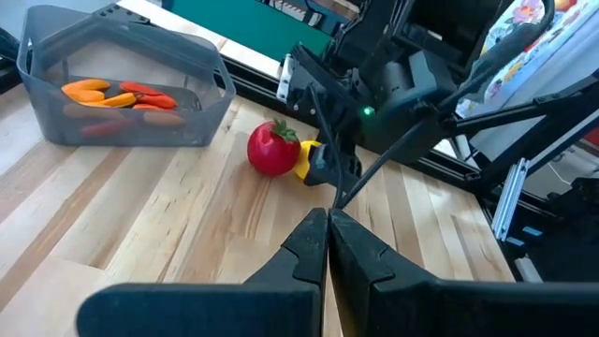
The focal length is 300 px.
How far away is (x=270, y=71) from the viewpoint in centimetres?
59.5

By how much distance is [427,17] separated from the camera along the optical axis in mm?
245

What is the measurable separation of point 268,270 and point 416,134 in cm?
20.7

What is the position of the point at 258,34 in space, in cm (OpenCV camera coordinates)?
(-19.2, -61.8, 136.5)

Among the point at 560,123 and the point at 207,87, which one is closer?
the point at 207,87

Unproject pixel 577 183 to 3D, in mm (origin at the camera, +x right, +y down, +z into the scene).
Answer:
(585, 25, 637)

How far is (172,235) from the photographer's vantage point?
0.965 ft

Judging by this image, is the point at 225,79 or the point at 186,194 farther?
the point at 225,79

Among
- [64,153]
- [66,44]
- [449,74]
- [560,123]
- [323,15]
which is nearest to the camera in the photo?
[449,74]

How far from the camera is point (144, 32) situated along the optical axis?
0.438 meters

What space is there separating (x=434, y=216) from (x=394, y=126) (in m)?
0.317

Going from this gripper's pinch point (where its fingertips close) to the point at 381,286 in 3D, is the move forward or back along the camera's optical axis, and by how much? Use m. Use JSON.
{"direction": "back", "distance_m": 0.053}

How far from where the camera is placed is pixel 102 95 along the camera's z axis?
0.354 m

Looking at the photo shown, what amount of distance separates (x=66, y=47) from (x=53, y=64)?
0.094 feet

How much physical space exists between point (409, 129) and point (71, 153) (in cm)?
32.8

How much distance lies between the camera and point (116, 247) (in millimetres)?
265

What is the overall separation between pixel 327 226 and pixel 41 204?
293 millimetres

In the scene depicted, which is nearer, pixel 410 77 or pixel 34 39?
pixel 410 77

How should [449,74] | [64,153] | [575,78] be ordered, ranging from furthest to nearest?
[575,78] > [64,153] > [449,74]

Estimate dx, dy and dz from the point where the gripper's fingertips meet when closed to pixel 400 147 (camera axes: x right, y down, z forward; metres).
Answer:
(0.070, -0.038, 0.136)

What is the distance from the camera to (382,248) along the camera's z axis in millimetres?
73

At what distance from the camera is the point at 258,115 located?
0.485 metres

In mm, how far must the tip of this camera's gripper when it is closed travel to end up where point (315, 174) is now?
195

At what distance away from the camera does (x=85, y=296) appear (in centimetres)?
23.2

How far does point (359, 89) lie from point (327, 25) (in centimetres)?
123.6

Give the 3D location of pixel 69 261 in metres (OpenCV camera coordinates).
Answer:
(-0.187, 0.073, 0.243)

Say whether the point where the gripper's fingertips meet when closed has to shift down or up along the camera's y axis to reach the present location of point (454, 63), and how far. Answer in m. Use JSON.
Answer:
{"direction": "up", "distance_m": 0.109}
